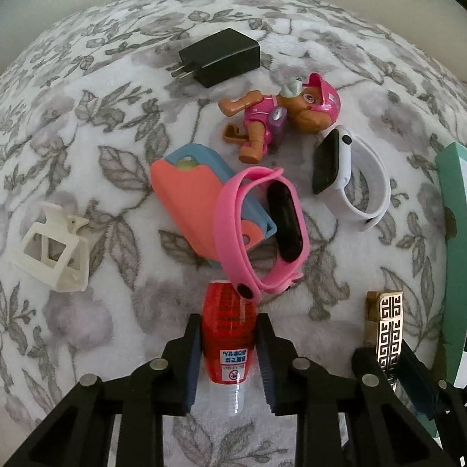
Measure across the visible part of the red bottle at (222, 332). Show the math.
Real size ≈ 2.5 cm
Endpoints: (202, 331), (254, 334)
Apparent size = √((254 − 202)² + (334 − 331)²) = 52 px
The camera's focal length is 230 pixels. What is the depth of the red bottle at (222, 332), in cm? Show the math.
Distance from the camera = focal length × real size / apparent size = 230 × 2.5 / 52 = 11.1 cm
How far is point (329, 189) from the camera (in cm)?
11.0
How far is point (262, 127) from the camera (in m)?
0.12
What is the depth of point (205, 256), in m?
0.11
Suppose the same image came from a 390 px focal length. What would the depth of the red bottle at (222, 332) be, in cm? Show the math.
Distance from the camera = focal length × real size / apparent size = 390 × 2.5 / 52 = 18.8 cm
